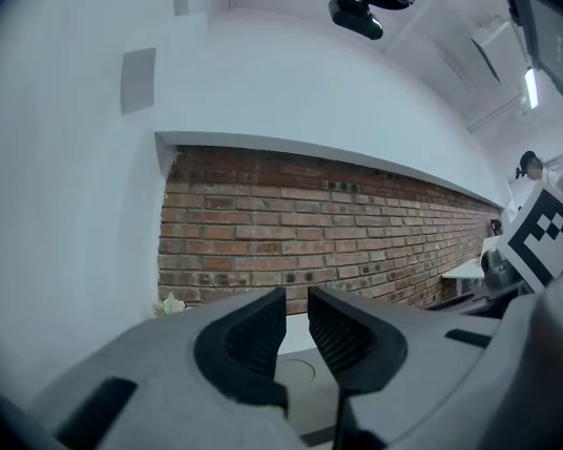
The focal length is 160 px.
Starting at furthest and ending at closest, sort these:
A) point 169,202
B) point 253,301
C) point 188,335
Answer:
point 169,202 > point 253,301 > point 188,335

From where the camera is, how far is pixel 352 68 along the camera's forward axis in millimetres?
750

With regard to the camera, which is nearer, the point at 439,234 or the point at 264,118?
the point at 264,118

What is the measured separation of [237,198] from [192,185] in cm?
19.8

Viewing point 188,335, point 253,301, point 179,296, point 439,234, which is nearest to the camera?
point 188,335

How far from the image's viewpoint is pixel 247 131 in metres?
0.515

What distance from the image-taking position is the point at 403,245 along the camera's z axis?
0.762 metres

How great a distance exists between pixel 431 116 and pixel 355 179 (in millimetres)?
1329

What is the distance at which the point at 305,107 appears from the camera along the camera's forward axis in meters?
0.582

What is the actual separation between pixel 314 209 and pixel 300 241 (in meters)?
0.159

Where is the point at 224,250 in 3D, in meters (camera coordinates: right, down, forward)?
(-0.215, 0.096, 0.585)

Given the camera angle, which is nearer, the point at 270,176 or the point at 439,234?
the point at 270,176

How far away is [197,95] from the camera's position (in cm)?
48.9

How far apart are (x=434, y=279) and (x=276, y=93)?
1.460m

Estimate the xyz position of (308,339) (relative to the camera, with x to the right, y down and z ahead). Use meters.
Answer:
(0.072, 0.339, 0.412)

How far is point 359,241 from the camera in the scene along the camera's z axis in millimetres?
706

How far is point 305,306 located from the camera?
60.8 centimetres

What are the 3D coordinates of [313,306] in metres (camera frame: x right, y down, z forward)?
(0.021, 0.056, 0.100)

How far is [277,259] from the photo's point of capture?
0.620 m

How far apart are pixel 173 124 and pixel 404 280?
1.322 metres

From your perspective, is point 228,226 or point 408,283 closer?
point 228,226

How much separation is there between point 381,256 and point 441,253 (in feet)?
2.203

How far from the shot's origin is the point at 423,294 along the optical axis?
2.445 feet
